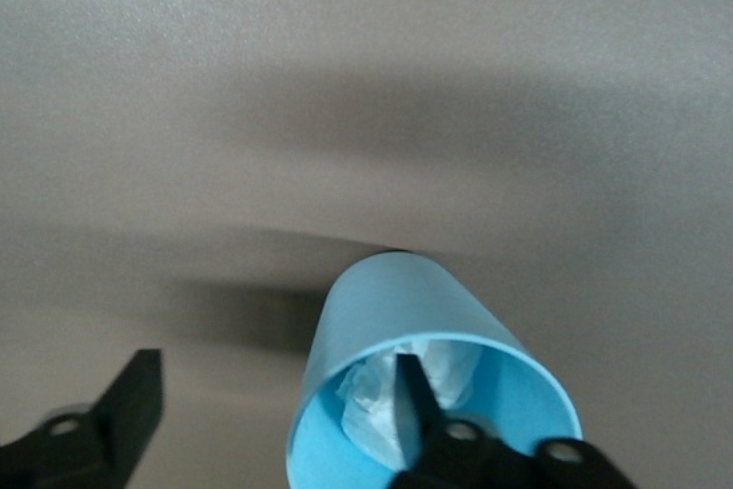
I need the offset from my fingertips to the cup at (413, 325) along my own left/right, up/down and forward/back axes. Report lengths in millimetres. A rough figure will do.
About 37 millimetres to the right, 32 millimetres up and 29 millimetres back.
